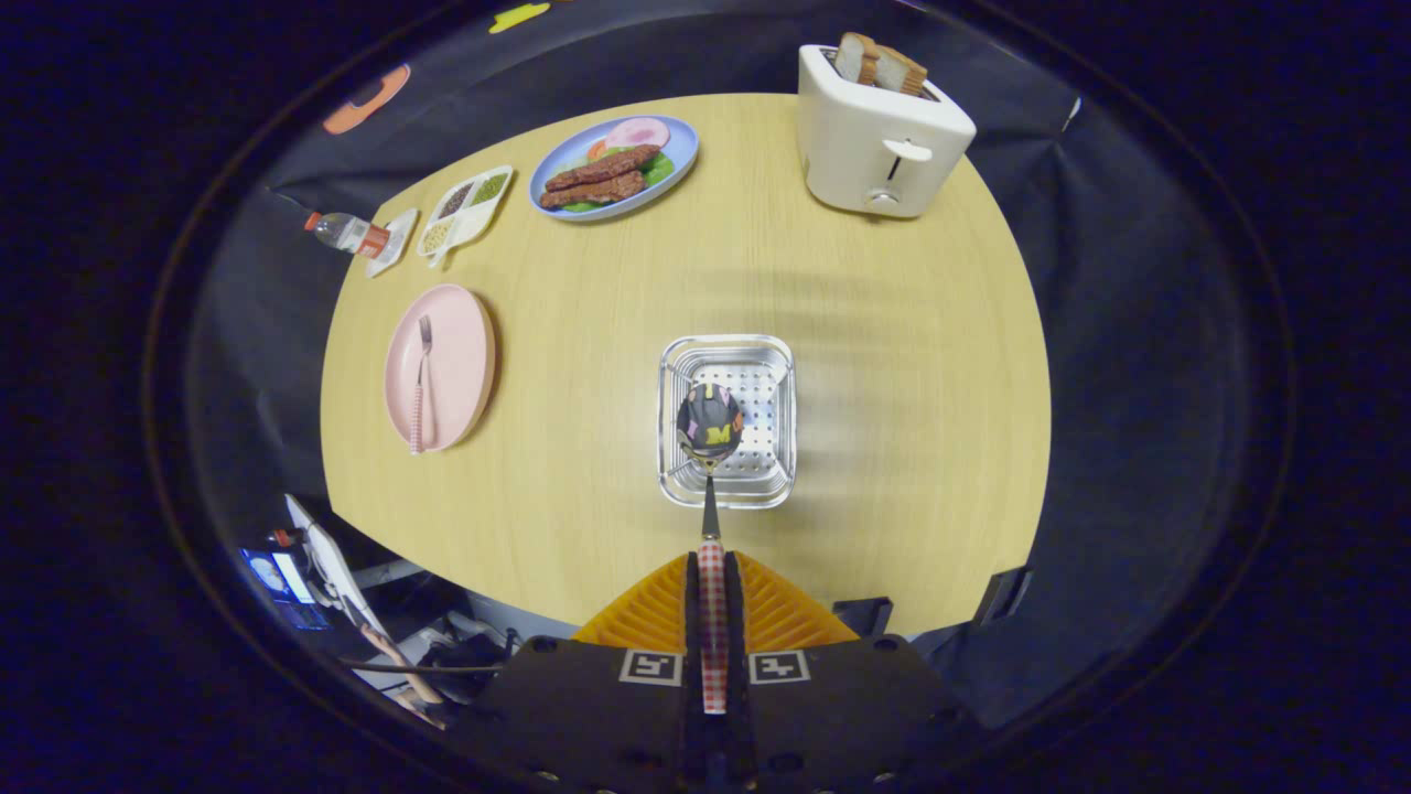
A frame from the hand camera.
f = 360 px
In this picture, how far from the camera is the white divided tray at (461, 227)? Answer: 32.3 cm.
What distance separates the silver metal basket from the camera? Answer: 28.4 cm.
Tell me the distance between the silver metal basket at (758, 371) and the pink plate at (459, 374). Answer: 32.1 cm.
